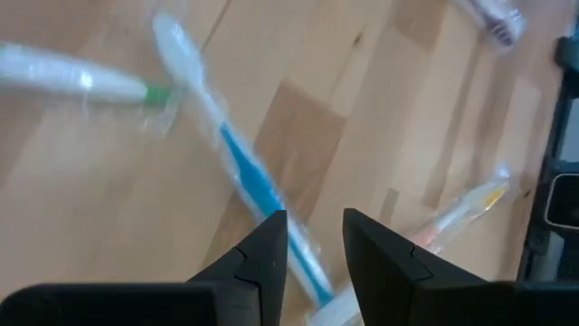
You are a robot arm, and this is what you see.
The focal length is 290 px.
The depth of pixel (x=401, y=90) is 0.194m.
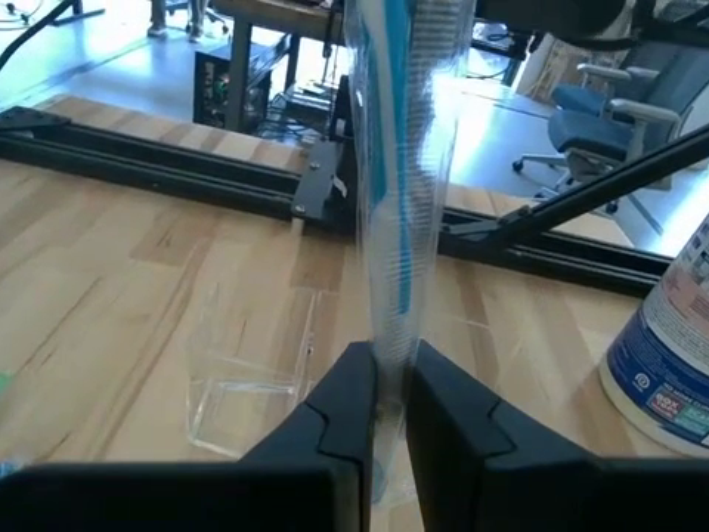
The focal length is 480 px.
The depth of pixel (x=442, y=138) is 0.086m.
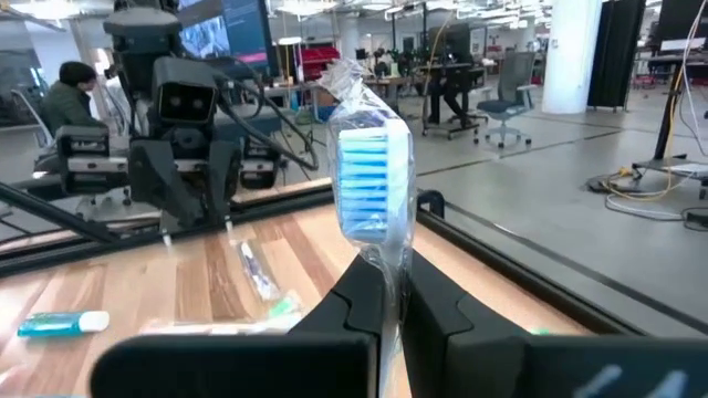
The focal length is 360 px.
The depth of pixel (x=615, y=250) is 2.095m.
